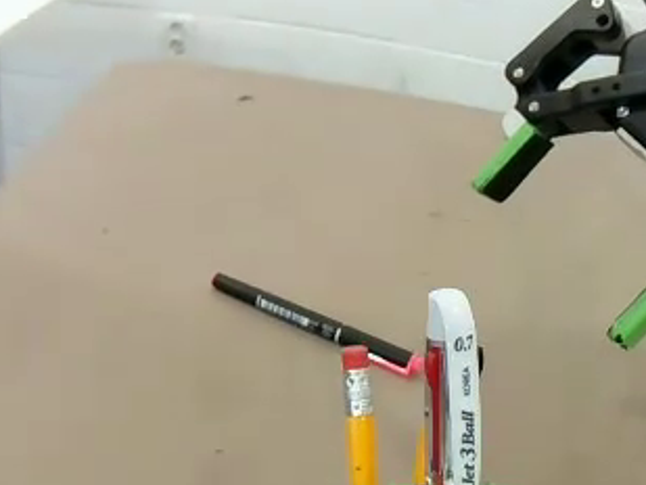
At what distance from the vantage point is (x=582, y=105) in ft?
0.949

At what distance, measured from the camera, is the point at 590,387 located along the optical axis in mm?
399

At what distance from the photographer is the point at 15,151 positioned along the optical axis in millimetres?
1868

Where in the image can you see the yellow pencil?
(360, 456)

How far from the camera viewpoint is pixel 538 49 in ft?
1.019

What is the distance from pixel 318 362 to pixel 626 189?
35.2cm

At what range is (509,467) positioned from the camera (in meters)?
0.347

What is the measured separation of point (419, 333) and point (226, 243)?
5.37 inches

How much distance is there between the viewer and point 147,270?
445 mm

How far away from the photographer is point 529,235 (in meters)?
0.523

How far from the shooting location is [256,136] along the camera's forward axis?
59.8 centimetres

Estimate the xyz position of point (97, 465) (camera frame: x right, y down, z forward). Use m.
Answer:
(-0.105, 0.098, 0.325)

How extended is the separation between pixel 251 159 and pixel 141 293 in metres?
0.173

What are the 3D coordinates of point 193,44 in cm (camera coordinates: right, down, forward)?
(-29.8, -44.7, 166.8)

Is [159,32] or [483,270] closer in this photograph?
[483,270]

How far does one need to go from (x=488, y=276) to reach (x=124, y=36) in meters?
1.418

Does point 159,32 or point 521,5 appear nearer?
point 521,5

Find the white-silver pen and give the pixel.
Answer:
(452, 425)

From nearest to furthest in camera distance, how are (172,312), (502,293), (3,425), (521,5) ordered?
(3,425) → (172,312) → (502,293) → (521,5)
